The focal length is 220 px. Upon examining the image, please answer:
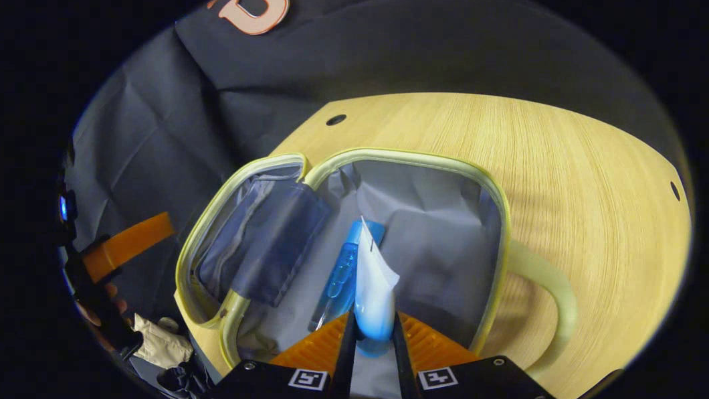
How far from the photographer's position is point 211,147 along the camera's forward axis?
0.684 m

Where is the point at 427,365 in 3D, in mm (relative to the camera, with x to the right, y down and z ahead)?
(30, 81, 63)

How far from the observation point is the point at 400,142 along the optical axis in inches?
13.58

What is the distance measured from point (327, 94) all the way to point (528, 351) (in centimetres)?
73.2

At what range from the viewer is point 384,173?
0.242 metres

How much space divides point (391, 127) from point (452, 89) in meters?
0.186

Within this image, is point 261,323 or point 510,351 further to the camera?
point 261,323

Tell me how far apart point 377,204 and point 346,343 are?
18.9 cm

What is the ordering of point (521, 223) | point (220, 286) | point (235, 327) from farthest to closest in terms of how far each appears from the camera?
point (220, 286)
point (521, 223)
point (235, 327)

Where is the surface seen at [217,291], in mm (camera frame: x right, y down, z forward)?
(-211, 147, 247)

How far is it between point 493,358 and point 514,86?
47.3cm

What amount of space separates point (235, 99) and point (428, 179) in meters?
0.833

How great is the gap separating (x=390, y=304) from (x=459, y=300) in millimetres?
85

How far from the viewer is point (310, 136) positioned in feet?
1.659

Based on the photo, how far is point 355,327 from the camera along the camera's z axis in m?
0.115

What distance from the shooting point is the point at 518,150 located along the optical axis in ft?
0.770

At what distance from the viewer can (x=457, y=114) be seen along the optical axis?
33.8 centimetres

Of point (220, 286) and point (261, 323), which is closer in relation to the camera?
point (261, 323)

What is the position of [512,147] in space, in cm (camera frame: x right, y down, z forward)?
(22.4, -9.4, 24.2)

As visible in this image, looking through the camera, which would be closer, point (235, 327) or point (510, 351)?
point (510, 351)

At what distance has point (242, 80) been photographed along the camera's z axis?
0.576 m

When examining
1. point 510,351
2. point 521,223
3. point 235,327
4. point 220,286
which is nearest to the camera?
point 510,351

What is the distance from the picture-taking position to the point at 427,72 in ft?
1.186
